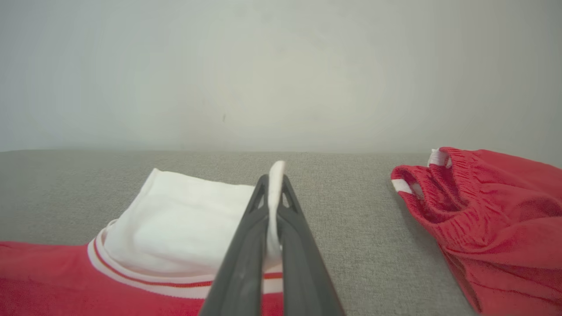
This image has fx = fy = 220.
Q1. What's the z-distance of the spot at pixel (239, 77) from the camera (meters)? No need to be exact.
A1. About 0.40 m.

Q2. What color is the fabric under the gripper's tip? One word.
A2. White

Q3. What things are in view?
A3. A dark gripper, a red and white cloth item, a crumpled red cloth item with white trim, a grey surface and a pale wall.

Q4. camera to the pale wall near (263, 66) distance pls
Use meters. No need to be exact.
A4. About 0.38 m.

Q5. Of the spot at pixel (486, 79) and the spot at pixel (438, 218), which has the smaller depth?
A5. The spot at pixel (438, 218).

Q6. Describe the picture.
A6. A dark gripper reaches over a grey surface and holds up a bit of white fabric from a red and white cloth item, with another crumpled red item to the right and a pale wall behind.

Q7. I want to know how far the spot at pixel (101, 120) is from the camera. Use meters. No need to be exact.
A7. About 0.49 m.

